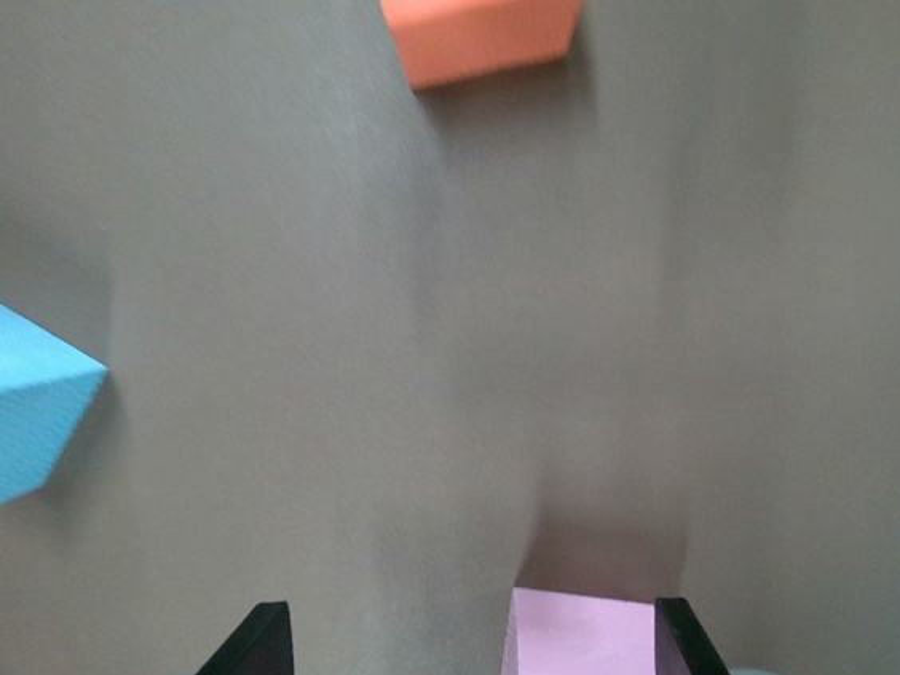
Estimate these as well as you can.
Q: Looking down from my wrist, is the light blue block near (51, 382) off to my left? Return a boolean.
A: true
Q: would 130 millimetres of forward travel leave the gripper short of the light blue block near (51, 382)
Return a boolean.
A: false
